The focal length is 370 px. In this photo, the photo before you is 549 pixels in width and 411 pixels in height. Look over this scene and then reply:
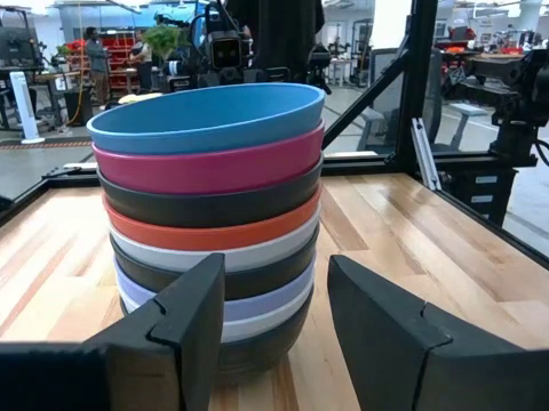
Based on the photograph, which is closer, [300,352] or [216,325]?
[216,325]

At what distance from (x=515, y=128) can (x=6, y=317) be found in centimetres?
93.1

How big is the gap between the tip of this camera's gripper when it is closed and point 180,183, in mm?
90

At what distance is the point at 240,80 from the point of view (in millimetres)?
558

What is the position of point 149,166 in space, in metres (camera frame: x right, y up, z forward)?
(-0.061, 0.019, 0.177)

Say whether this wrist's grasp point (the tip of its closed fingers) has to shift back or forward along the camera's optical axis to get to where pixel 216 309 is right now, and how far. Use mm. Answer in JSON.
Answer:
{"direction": "back", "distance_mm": 19}

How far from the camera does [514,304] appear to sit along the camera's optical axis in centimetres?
38.8

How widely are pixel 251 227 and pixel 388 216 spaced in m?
0.438

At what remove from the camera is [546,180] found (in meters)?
3.449

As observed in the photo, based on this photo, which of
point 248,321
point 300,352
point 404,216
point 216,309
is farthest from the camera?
point 404,216

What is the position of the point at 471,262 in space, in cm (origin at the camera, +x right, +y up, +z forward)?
(23.8, -6.9, 46.3)

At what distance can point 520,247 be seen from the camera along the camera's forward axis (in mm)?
494

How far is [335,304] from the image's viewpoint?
0.099 meters

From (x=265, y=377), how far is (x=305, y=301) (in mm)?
90

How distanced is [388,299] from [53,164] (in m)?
4.395

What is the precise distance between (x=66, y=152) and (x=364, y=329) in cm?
482.8

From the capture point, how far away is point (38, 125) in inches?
194.78

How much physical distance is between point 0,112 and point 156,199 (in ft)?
19.696

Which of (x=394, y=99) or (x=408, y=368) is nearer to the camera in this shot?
(x=408, y=368)

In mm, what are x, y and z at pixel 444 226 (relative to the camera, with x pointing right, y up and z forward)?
(246, -31, 554)

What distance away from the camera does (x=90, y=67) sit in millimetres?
4977

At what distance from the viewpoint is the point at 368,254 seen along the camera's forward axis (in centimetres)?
48.0

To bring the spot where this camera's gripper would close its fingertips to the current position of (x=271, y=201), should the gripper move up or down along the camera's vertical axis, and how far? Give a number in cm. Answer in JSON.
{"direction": "up", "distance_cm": 2.2}

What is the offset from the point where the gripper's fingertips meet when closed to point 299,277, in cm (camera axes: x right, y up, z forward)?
(1.2, -2.5, 12.2)

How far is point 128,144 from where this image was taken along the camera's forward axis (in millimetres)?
178

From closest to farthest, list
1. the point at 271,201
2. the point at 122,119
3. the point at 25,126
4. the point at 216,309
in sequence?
1. the point at 216,309
2. the point at 271,201
3. the point at 122,119
4. the point at 25,126

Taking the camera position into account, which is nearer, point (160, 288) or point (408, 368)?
point (408, 368)
